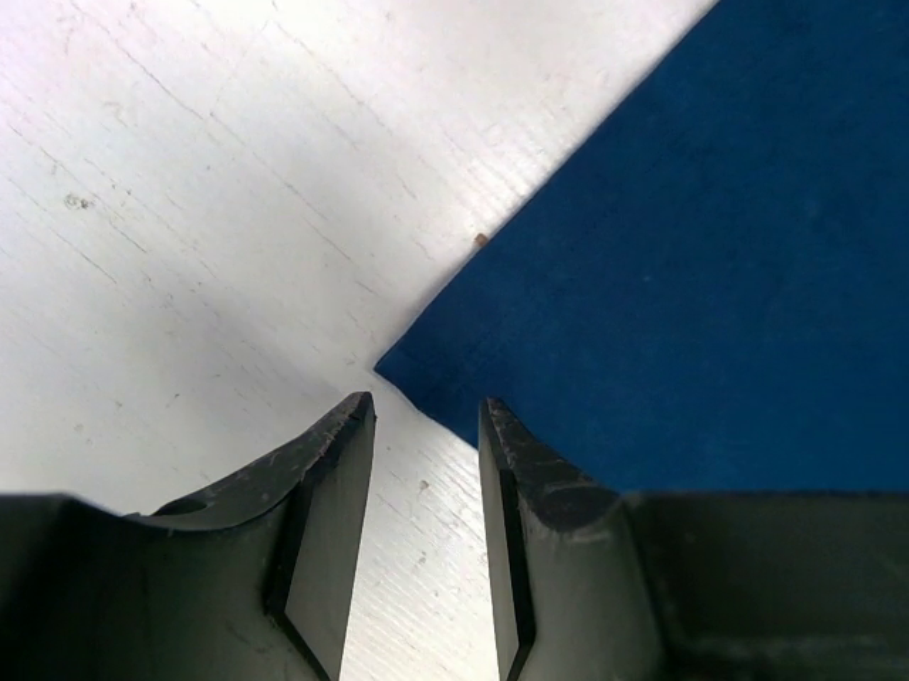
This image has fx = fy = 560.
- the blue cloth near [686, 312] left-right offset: Right by 79 millimetres
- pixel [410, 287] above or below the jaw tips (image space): Above
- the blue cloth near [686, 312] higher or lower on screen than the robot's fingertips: Higher
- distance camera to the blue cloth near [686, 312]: 170 millimetres
